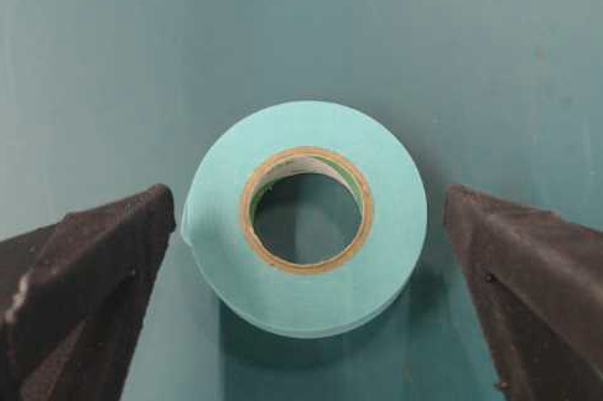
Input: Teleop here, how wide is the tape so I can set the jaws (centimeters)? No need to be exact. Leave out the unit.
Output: 5
